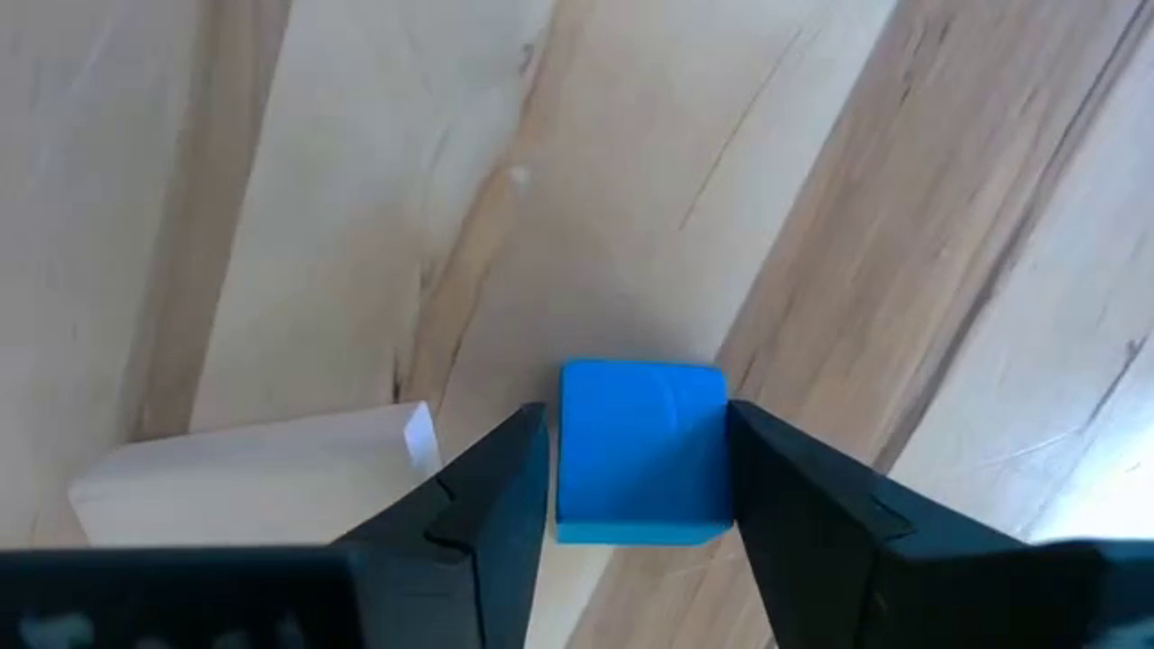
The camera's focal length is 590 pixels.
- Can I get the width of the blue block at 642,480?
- 1.1in
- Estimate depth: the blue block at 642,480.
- 3.9in
